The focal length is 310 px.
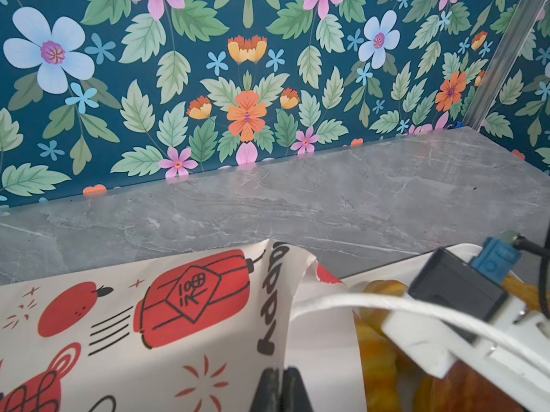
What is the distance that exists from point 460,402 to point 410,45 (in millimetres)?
563

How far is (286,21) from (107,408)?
19.13 inches

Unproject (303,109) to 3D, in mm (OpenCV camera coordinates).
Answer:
(51, -164, 569)

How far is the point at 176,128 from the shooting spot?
49.5 cm

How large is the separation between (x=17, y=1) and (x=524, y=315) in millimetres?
507

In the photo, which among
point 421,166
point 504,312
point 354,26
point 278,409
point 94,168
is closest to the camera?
point 278,409

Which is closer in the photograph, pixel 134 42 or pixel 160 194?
pixel 134 42

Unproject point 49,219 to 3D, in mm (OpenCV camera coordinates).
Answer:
(-300, 17, 425)

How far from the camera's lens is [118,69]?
0.419 metres

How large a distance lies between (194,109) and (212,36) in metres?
0.102

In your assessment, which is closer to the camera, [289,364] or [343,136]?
[289,364]

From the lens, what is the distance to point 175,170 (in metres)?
0.533

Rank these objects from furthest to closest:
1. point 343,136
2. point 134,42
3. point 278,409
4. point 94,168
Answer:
point 343,136, point 94,168, point 134,42, point 278,409

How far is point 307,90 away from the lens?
1.807 ft

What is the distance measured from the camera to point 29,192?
0.458 meters

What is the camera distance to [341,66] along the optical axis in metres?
0.552

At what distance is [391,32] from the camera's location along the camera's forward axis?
55.3cm

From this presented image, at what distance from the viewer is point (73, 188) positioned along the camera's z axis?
1.575 ft

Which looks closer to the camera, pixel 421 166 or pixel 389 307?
pixel 389 307

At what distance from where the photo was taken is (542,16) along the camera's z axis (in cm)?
61.8

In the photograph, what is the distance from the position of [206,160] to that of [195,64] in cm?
14.8

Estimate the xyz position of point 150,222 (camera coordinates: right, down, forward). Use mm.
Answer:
(-171, 21, 436)

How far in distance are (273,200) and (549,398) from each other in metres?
0.396
